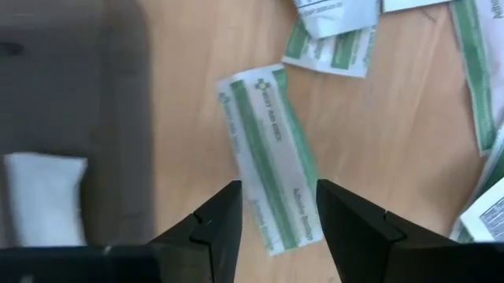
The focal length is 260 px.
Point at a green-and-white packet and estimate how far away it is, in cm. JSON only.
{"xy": [279, 176], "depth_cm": 11.7}
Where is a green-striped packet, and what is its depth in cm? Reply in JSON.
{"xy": [336, 55], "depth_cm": 10.2}
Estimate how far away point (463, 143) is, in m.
0.112
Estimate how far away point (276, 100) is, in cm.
11.0
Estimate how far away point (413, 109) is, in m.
0.110
